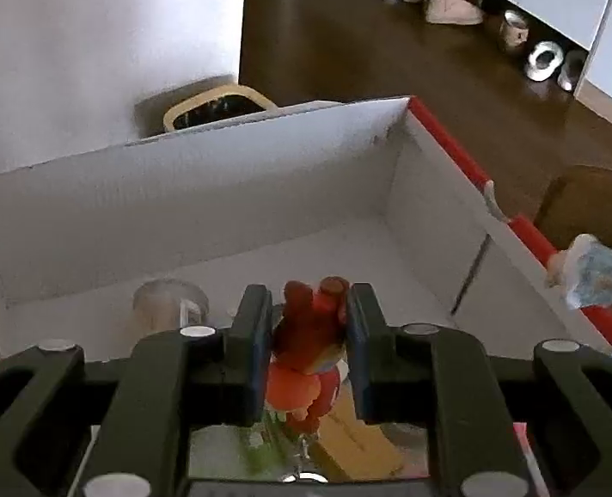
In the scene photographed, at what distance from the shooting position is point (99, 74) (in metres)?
1.130

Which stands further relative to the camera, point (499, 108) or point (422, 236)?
point (499, 108)

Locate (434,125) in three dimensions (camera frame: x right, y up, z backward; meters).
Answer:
(0.075, 0.071, -0.366)

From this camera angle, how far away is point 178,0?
111.4 cm

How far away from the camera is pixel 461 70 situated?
1974mm

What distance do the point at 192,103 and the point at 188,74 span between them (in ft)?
0.226

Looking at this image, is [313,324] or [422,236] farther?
[422,236]

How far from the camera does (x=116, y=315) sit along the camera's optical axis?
0.371 m

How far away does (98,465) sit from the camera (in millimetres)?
66

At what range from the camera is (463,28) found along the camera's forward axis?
2165 mm

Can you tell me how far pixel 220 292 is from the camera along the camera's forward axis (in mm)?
391

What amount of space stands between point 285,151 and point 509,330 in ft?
0.536

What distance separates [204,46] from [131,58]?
159 millimetres

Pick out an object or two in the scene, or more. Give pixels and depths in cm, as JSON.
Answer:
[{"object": "red keychain", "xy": [304, 347], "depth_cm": 14.2}, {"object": "box", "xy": [186, 200], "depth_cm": 36.2}]

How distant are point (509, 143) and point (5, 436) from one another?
5.929 ft

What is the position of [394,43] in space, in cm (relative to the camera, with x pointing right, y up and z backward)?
(29.7, 67.5, -204.6)

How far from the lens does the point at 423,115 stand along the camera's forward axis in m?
0.372

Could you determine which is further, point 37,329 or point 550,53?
point 550,53
